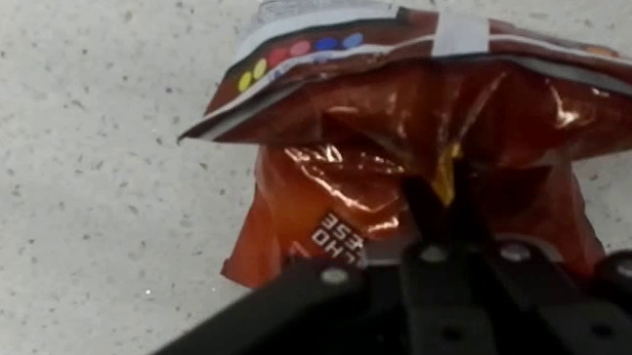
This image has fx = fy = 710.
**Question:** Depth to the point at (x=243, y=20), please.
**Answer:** Estimated at 22.0 cm.

